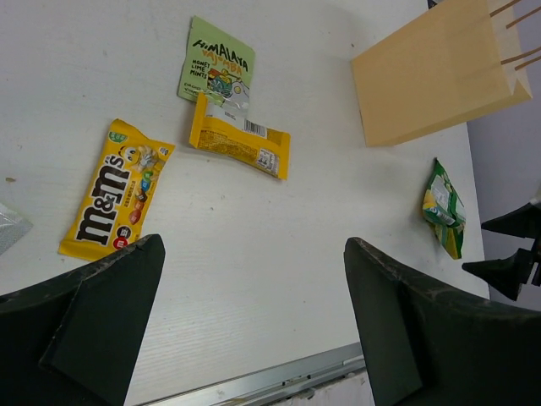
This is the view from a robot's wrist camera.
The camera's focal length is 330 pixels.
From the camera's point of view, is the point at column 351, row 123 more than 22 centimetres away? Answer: yes
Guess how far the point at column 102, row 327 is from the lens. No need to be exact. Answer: approx. 10 centimetres
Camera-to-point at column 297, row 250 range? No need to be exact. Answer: approx. 44 centimetres
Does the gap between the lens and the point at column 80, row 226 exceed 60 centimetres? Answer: no
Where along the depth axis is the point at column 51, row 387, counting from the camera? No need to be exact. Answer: approx. 8 centimetres
